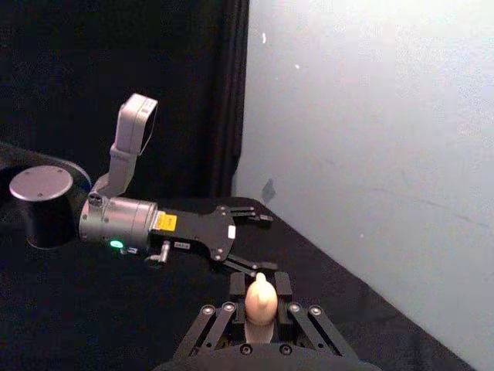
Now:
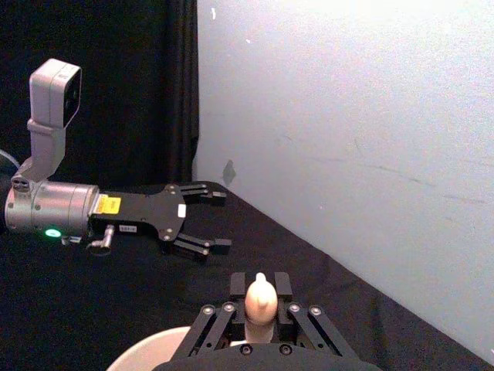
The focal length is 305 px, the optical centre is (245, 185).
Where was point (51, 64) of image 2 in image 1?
[136, 99]
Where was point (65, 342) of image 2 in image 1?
[118, 344]
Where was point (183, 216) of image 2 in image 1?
[232, 237]
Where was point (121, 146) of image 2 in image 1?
[168, 159]
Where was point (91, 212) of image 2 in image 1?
[151, 228]
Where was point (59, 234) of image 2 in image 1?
[121, 245]
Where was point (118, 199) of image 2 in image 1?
[174, 217]
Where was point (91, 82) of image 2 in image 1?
hidden
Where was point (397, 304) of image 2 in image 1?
[440, 343]
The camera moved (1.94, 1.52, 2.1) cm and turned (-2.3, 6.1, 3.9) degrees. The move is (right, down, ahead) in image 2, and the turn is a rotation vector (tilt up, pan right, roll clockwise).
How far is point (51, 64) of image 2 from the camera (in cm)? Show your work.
Match in image 1: (136, 99)
Lens distortion: small
With the camera's turn undone = (136, 99) rotated by (2.3, -6.1, -3.9) degrees = (90, 90)
Shift in x = 90 - 51 = 39 px
Pixels from centre = 90 - 245 = -155 px
Depth = (focal length × move right - pixels from centre × move ahead) / shift = (305 × 1.94 - (-155) × 2.1) / 39 = (591.7 - (-325.5)) / 39 = 917.2 / 39 = 23.5 cm
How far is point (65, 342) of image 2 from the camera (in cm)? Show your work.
Match in image 1: (118, 344)
Lens distortion: small
With the camera's turn undone = (118, 344) rotated by (2.3, -6.1, -3.9) degrees = (93, 346)
Shift in x = 93 - 65 = 28 px
Pixels from centre = 93 - 245 = -152 px
Depth = (focal length × move right - pixels from centre × move ahead) / shift = (305 × 1.94 - (-152) × 2.1) / 28 = (591.7 - (-319.2)) / 28 = 910.9 / 28 = 32.5 cm
